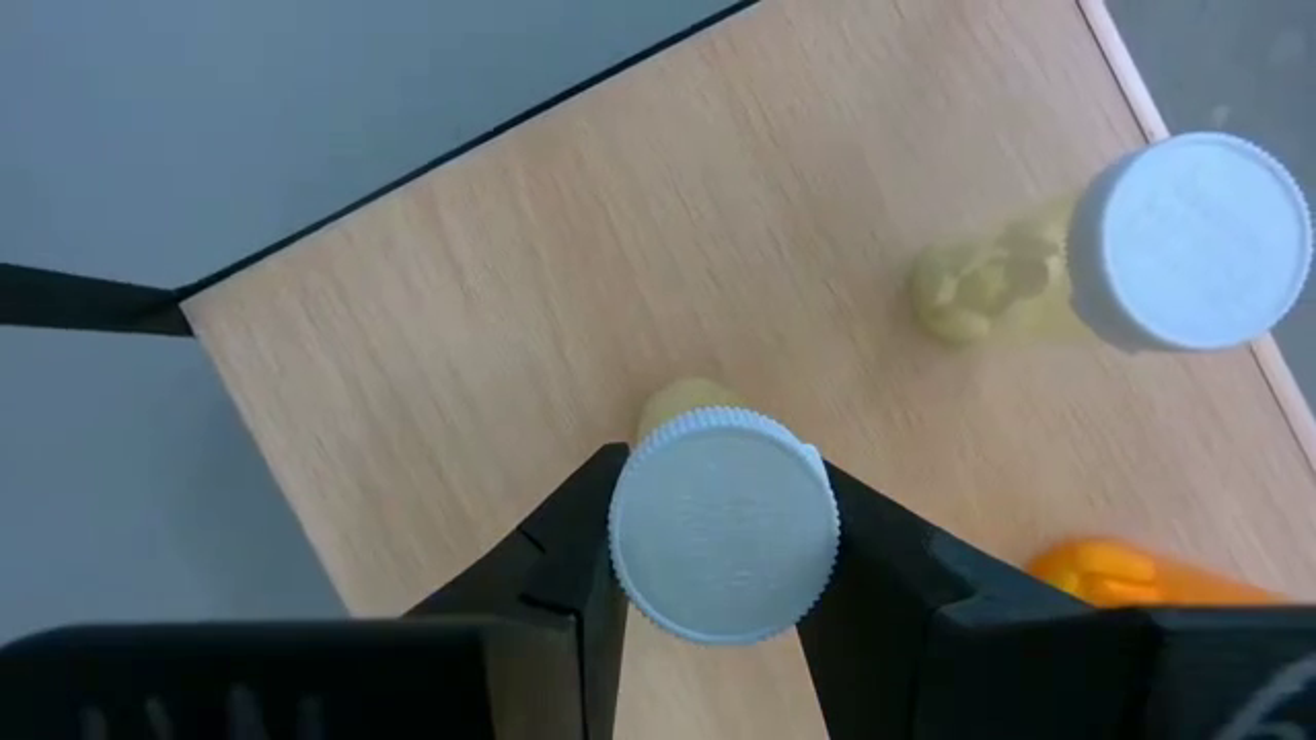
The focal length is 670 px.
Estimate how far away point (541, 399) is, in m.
0.138
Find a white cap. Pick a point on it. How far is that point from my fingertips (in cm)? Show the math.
Where the fingertips would meet: pixel (719, 481), depth ≈ 10.9 cm
White cap: pixel (724, 521), depth ≈ 7.2 cm
Ahead = object depth - fingertip depth = 7.2 - 10.9 = -3.7 cm
Right of the fingertips ≈ -0.3 cm
Down from the fingertips ≈ -0.2 cm
Straight-line distance = √(ahead² + right² + down²) = √((-3.7)² + (-0.3)² + (-0.2)²) = 3.7 cm
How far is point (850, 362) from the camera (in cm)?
14.0
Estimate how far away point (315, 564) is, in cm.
18.2
